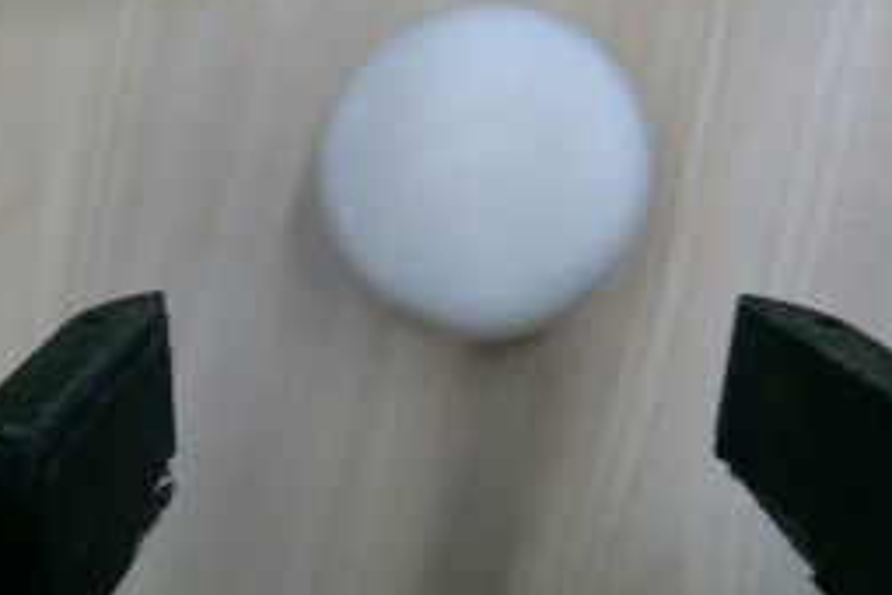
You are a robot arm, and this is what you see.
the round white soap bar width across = 0.063 metres
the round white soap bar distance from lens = 0.141 metres
